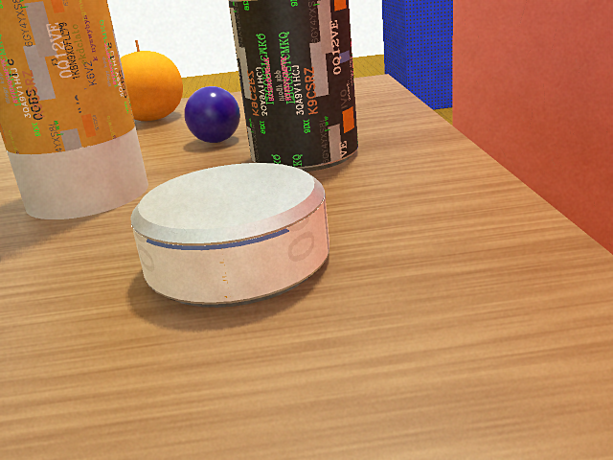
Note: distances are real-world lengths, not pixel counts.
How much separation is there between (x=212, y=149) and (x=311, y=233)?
0.228 meters

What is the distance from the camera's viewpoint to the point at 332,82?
36.1 cm

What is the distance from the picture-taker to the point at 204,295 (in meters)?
0.234

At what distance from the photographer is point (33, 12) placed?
30.1 cm

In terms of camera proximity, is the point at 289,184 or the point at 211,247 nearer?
the point at 211,247

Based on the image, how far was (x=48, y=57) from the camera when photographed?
1.021 ft

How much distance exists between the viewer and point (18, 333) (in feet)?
0.780

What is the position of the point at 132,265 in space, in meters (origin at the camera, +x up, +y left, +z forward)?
(-0.017, 0.083, 0.282)

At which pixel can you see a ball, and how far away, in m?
[212,114], 0.437 m

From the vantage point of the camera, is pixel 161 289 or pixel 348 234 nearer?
pixel 161 289

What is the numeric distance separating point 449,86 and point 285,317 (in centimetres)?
299.1

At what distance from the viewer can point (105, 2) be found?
0.336 metres

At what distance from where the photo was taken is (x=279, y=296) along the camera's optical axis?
243 mm

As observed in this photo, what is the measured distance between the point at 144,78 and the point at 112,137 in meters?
0.191

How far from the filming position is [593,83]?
38.3 centimetres

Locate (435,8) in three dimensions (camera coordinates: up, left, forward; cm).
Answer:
(106.9, -62.1, 286.1)

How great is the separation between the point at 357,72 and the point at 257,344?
4.194 m

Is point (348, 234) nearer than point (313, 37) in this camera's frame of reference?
Yes
